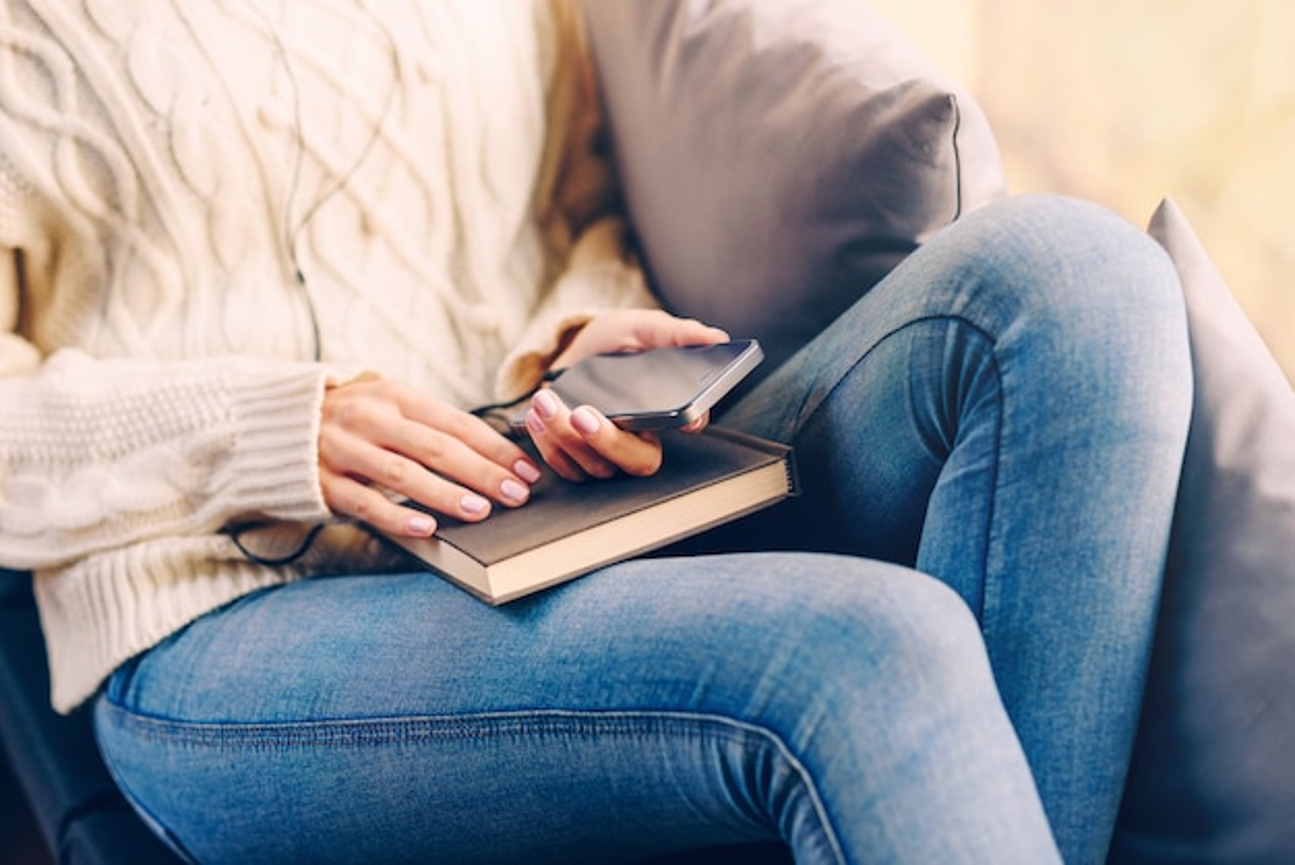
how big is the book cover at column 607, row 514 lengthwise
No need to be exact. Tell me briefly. I make the book cover at column 607, row 514 about 0.19 metres.
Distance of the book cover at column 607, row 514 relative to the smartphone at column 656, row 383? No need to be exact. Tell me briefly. Close to 0.09 metres.
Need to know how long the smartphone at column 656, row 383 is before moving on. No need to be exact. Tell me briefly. around 0.14 metres
